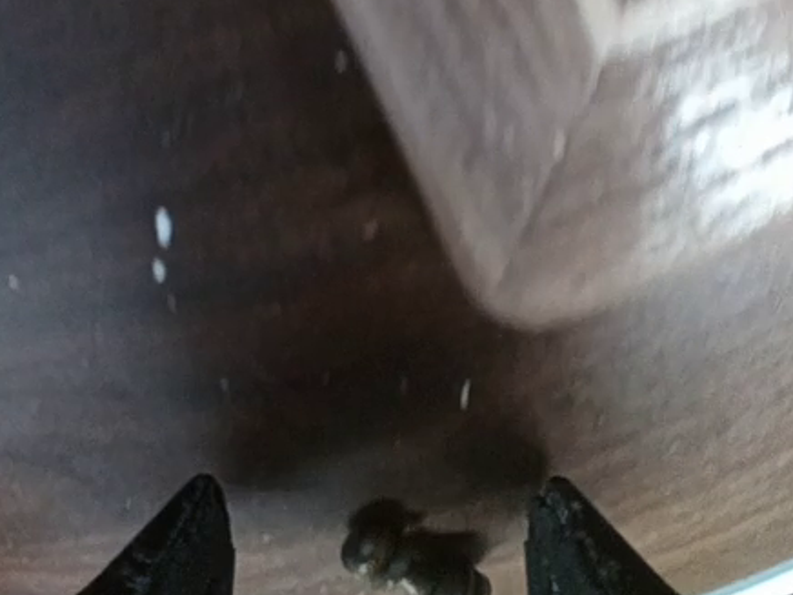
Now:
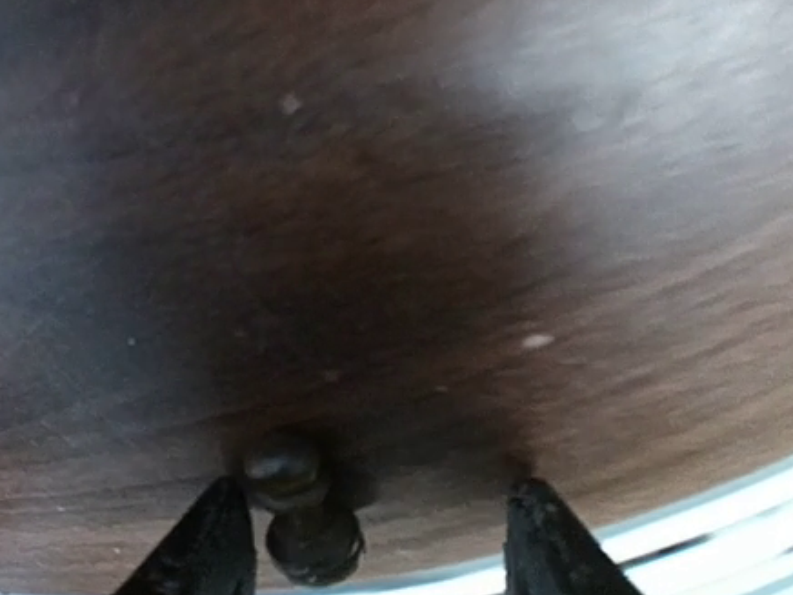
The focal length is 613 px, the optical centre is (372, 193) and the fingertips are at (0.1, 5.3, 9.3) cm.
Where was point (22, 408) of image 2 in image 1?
[51, 532]
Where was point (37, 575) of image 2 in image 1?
out of view
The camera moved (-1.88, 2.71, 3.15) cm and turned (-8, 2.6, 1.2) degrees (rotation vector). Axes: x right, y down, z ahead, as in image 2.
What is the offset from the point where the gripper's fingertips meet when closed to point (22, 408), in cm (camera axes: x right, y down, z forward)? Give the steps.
In image 1: (51, 532)
Lens distortion: too large to triangulate
Depth by eye ≈ 8.8 cm
Right of the camera ≈ -5.9 cm
Down from the camera ≈ 3.7 cm
Offset = (right, down, depth) - fingertips = (-5.9, 3.7, 8.8) - (0.1, 5.3, 9.3) = (-6.0, -1.6, -0.5) cm
Would the fingertips close on that exact spot? no
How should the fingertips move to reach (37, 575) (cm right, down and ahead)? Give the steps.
In image 1: out of view, so can't triangulate
Depth by eye ≈ 12.0 cm
Right of the camera ≈ -8.6 cm
Down from the camera ≈ 9.8 cm
Offset = (right, down, depth) - fingertips = (-8.6, 9.8, 12.0) - (0.1, 5.3, 9.3) = (-8.7, 4.5, 2.7) cm
Would the fingertips close on that exact spot? no
